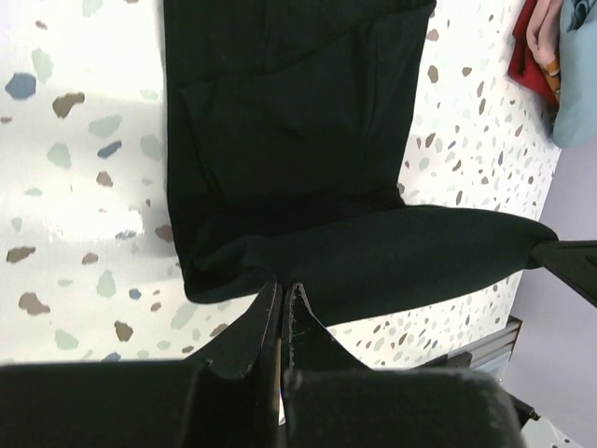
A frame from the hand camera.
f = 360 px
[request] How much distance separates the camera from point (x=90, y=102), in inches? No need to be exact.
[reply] Point (x=90, y=102) sits about 9 inches away.
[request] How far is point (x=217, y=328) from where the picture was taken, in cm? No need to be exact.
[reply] About 32 centimetres.
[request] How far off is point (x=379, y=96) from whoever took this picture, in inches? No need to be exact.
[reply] Roughly 13 inches.
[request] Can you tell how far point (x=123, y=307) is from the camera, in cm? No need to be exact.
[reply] I'd estimate 27 centimetres.
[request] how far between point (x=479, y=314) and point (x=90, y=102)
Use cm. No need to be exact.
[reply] It comes to 65 centimetres.
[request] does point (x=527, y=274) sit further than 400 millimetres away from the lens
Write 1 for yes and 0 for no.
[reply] 1
